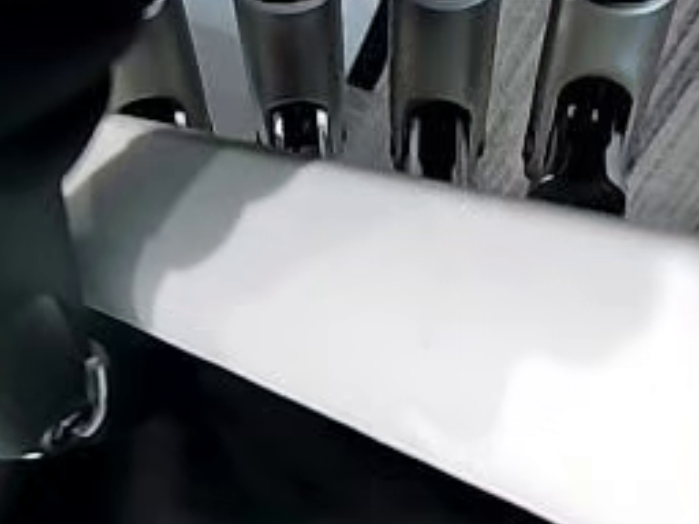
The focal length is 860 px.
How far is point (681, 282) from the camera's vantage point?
68 mm

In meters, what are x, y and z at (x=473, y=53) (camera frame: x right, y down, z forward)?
(0.018, -0.029, 0.128)

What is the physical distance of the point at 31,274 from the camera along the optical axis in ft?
0.24

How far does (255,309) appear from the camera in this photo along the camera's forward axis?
0.285ft

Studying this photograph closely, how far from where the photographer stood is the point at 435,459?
7.7 centimetres

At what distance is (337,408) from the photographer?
83 mm

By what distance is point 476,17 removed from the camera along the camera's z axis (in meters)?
0.12

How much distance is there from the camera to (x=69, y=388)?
0.09 m

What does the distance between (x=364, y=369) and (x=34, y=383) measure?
0.03 m

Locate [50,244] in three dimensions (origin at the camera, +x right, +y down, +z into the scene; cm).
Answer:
(-2.5, -0.1, 7.5)

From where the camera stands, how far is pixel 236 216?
9.0 centimetres

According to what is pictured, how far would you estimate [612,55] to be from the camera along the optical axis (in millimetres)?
128

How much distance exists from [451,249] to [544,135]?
6.8 centimetres

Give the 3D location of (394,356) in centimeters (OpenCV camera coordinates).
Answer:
(0.4, 0.8, 7.7)

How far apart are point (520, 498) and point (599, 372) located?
0.045 feet

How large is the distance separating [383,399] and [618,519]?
23mm
